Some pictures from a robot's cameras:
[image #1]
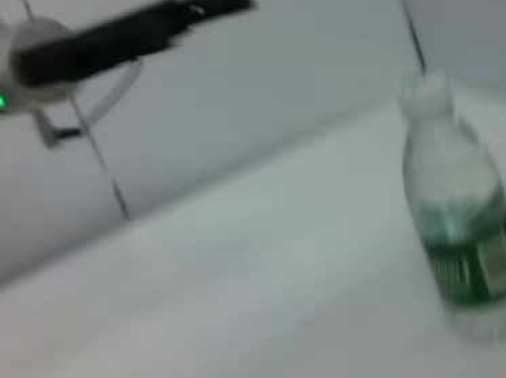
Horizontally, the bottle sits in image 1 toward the right.
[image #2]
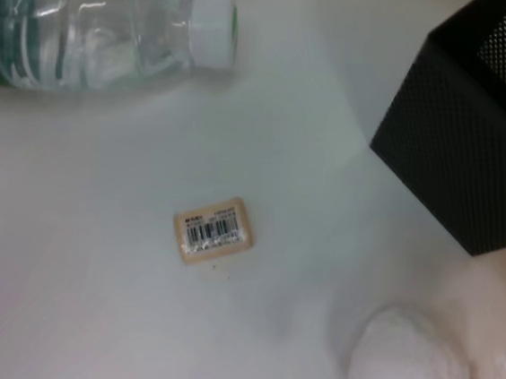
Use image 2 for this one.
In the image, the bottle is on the left.
